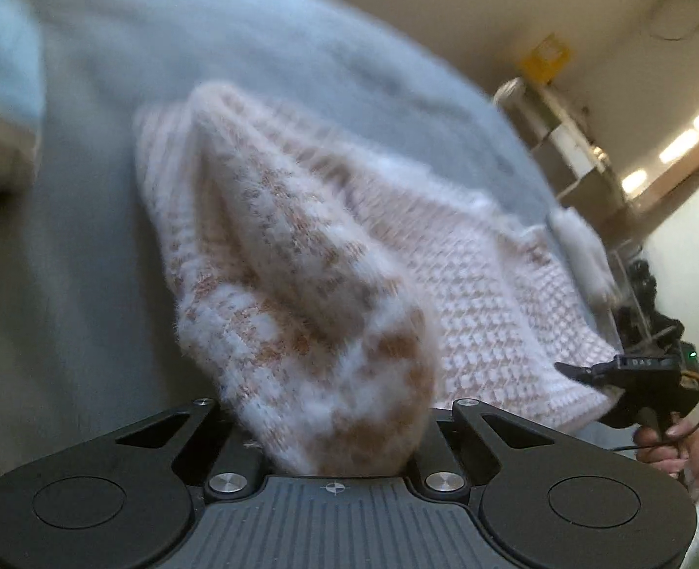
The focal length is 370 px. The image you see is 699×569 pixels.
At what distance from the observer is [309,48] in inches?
20.60

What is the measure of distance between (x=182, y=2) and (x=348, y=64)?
0.309 meters

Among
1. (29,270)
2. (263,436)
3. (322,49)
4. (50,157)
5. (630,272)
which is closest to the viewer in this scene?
(263,436)

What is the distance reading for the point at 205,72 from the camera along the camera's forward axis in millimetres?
341

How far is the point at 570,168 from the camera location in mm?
1337

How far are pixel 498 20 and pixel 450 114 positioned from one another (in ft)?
4.045

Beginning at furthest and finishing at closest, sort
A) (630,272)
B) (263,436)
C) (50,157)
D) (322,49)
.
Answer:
1. (630,272)
2. (322,49)
3. (50,157)
4. (263,436)

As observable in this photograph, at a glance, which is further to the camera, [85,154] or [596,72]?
[596,72]

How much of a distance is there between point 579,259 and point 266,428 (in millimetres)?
792

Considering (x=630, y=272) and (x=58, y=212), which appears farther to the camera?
(x=630, y=272)

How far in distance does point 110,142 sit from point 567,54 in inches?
78.32

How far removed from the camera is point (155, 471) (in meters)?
0.061

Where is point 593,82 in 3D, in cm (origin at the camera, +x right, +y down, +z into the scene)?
(141.6, -116.5, 152.3)

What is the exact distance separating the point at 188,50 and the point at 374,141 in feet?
0.882

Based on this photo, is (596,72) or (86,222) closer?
(86,222)

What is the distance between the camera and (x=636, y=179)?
53.37 inches

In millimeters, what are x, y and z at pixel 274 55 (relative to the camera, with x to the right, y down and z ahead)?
(-104, -328, 442)

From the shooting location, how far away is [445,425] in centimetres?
9.4

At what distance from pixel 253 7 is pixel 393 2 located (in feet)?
3.811

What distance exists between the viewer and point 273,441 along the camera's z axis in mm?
79

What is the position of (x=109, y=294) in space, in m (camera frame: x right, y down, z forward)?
(-0.145, 0.006, 0.188)

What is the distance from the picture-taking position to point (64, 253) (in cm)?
18.0

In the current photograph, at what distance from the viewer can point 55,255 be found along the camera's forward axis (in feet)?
0.575
